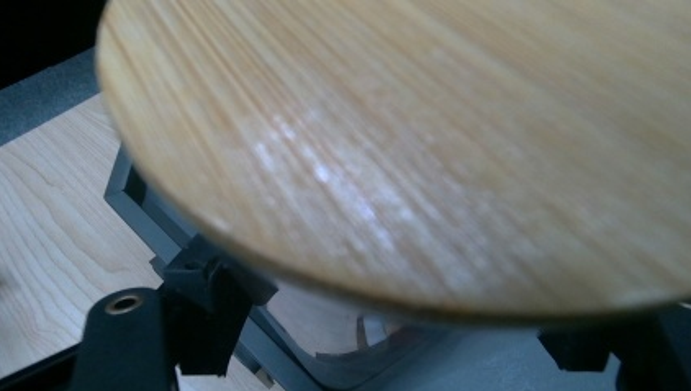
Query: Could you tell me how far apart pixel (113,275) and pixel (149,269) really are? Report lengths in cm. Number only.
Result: 3.0
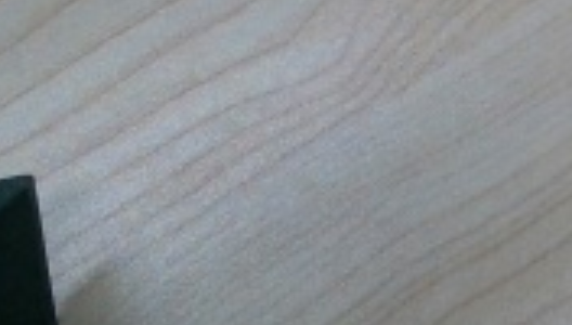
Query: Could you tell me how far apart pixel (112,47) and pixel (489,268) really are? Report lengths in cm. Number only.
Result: 7.0
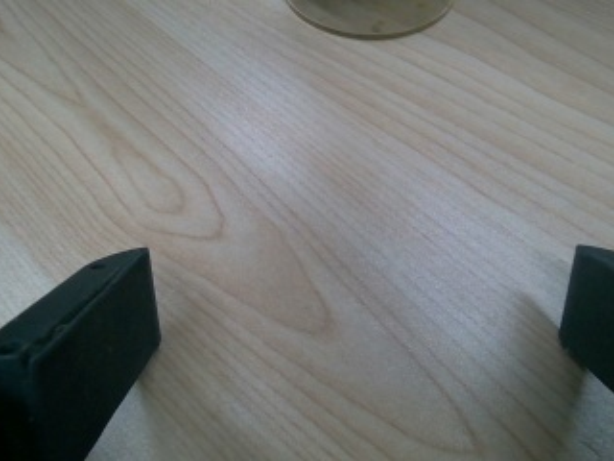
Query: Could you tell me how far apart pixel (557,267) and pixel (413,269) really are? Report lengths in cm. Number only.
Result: 3.6
